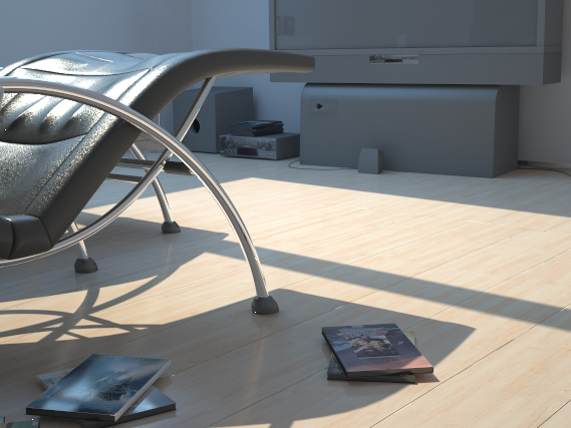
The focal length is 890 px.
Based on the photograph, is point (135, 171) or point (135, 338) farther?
point (135, 171)

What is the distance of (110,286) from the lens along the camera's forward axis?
272 centimetres

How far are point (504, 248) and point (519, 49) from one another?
1.79 metres

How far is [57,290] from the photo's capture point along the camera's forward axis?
106 inches

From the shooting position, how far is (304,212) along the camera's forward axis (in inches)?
152

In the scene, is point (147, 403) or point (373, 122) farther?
point (373, 122)

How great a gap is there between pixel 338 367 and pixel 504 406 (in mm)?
371

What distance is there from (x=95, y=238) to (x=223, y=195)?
51.5 inches

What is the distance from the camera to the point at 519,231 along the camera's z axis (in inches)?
135

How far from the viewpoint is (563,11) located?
4855mm

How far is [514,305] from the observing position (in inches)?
97.7

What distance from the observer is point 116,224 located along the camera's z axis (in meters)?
3.67

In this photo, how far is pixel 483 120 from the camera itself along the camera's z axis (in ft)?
15.5

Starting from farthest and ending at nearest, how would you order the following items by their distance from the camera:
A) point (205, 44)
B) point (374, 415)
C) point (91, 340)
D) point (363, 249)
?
point (205, 44) → point (363, 249) → point (91, 340) → point (374, 415)

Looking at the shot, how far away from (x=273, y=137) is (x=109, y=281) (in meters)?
2.95

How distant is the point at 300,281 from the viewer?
9.04ft

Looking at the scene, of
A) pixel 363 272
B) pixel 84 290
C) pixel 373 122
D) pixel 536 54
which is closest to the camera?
pixel 84 290

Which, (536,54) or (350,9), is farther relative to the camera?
(350,9)

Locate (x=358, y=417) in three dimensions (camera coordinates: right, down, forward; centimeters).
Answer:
(14, 40, 175)

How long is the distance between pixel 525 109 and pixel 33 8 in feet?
9.94

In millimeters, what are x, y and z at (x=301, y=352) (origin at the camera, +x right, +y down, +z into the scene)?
(38, 328, 2122)

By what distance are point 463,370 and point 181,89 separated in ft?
3.05

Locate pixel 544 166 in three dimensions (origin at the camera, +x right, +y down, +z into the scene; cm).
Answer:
(146, -27, 506)
